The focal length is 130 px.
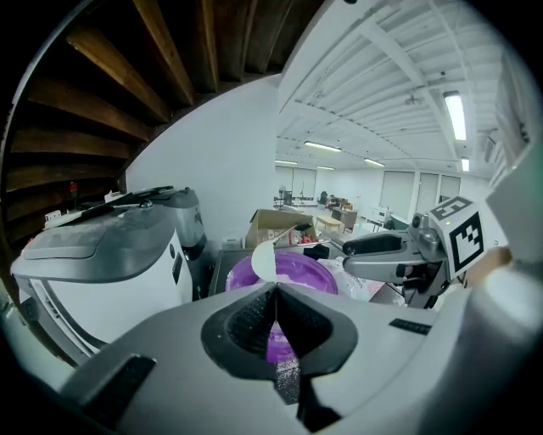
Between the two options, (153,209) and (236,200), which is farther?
(236,200)

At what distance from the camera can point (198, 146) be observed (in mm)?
1061

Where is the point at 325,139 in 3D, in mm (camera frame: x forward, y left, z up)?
(3144, -1462, 2248)

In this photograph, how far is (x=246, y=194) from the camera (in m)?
1.354

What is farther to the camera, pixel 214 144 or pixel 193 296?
pixel 214 144

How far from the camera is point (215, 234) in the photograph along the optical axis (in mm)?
1372

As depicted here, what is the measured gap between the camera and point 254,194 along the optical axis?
4.555 feet

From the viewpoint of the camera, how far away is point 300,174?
4.891 metres

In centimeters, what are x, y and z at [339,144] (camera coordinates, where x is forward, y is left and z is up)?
(323.9, -196.0, 223.3)

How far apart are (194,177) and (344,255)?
4.570ft

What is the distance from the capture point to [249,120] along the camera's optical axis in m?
1.123

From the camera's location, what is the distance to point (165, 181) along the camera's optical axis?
41.45 inches

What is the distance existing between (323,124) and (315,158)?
2.409 meters

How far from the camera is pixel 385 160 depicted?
3458 millimetres

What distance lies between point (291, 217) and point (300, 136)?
10.137 feet

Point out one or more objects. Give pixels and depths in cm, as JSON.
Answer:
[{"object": "spoon", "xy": [263, 259], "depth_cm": 13.5}, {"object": "tub", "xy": [293, 271], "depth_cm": 26.2}]

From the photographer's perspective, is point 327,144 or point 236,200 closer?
point 236,200

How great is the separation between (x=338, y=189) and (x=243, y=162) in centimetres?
506.1
